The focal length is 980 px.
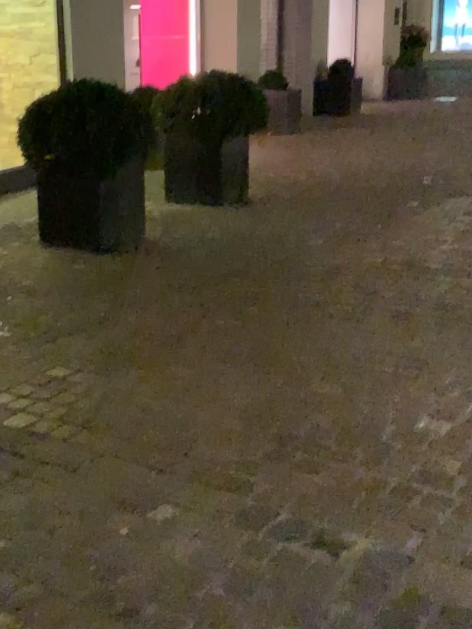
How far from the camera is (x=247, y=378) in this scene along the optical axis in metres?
3.87

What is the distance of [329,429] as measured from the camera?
339 centimetres

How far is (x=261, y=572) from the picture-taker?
2.51 m

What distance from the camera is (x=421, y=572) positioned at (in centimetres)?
253

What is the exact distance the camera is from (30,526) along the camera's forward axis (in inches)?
108

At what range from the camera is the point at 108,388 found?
12.4 feet

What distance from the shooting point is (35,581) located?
96.7 inches

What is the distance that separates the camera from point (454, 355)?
4.11 m
